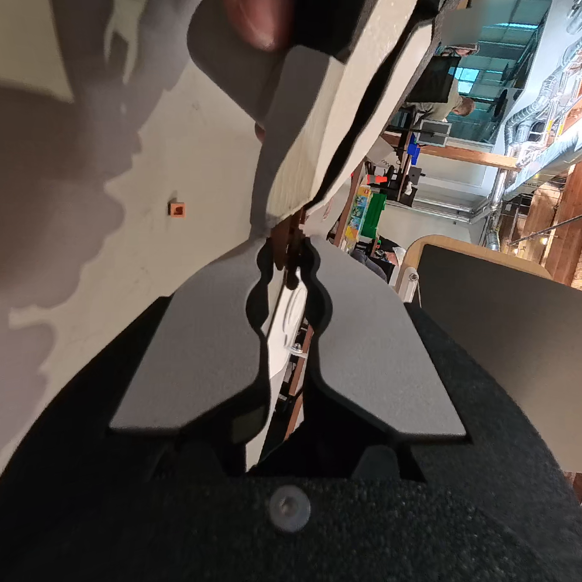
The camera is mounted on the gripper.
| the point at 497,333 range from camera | 54.6 cm. |
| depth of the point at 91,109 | 12.8 cm. |
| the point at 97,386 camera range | 7.2 cm. |
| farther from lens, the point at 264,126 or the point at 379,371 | The point at 264,126. |
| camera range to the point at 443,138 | 356.7 cm. |
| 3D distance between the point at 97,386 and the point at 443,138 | 418.6 cm. |
